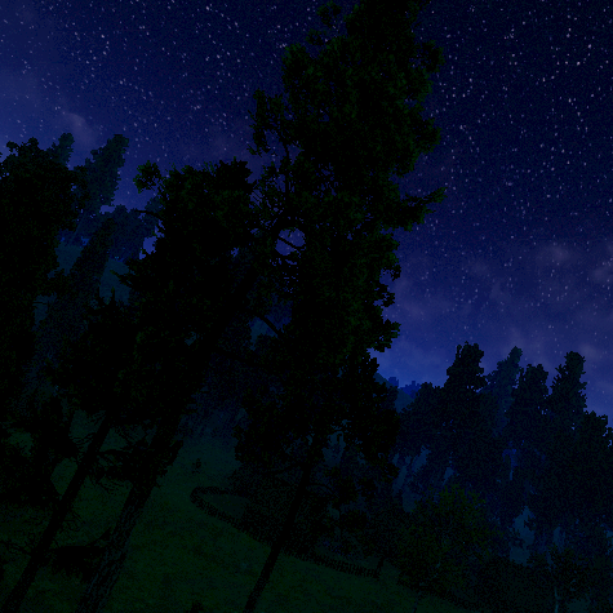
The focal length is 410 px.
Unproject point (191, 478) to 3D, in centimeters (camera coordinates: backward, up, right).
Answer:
(-7899, -3161, -2084)

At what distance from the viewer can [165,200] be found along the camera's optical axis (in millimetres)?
24429

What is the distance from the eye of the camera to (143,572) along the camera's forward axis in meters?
41.2

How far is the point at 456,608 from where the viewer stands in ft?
210

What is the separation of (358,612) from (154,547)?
24.2 metres

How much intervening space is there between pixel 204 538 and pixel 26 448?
29.4 meters

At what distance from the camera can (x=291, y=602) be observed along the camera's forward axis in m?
46.7

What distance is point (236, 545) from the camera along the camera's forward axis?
53.4m

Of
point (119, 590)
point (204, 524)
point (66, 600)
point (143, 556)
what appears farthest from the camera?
point (204, 524)

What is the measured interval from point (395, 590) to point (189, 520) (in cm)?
3106

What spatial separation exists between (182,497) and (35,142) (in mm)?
65731

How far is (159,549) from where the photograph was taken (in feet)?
155

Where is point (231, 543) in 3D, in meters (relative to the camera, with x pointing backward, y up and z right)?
(-53.17, -29.45, -9.05)

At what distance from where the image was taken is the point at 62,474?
57.7 metres

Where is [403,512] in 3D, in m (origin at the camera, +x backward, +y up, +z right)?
(-80.56, -39.92, 19.05)

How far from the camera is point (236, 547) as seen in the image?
173 feet

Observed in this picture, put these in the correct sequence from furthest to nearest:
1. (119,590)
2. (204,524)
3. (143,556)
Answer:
(204,524) > (143,556) > (119,590)

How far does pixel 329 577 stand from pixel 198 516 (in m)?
19.2

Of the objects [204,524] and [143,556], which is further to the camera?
[204,524]

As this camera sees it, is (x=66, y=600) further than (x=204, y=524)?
No

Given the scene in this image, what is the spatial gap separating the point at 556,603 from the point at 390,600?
119 feet

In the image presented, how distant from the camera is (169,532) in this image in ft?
169

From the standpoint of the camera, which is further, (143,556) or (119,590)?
(143,556)
